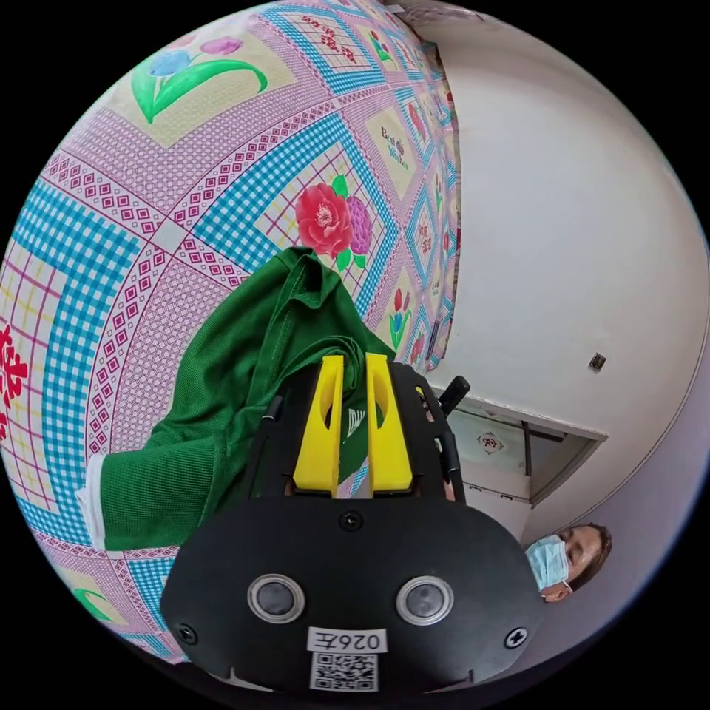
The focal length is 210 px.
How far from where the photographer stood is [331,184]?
0.168 m

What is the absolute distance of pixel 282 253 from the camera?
0.475ft

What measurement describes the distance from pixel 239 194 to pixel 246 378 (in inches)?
5.20

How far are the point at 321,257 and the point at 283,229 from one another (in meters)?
0.053

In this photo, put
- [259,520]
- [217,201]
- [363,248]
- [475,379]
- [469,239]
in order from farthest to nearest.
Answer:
[475,379] > [469,239] > [363,248] > [217,201] > [259,520]

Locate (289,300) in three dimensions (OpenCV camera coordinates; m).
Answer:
(-0.052, -0.045, 0.146)

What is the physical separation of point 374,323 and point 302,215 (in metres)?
0.203

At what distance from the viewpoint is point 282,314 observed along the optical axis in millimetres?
146

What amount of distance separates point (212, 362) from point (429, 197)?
60.8 centimetres

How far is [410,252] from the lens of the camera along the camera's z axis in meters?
0.391

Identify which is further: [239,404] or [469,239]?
[469,239]

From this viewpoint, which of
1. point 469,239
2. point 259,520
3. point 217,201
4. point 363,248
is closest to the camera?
point 259,520

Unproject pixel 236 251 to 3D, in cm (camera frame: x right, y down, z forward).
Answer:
(-8.4, -7.5, 11.6)

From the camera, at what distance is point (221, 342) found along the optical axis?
0.372 feet

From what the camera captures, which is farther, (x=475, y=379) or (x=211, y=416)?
(x=475, y=379)

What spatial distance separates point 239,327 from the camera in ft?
0.406

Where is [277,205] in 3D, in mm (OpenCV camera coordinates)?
(-65, -124, 130)

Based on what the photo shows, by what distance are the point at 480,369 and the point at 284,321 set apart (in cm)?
117.6

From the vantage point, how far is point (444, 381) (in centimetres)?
124.1

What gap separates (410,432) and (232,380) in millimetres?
117

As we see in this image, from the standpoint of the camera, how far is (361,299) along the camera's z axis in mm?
276

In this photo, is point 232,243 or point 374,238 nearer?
point 232,243

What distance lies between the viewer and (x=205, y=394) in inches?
3.99
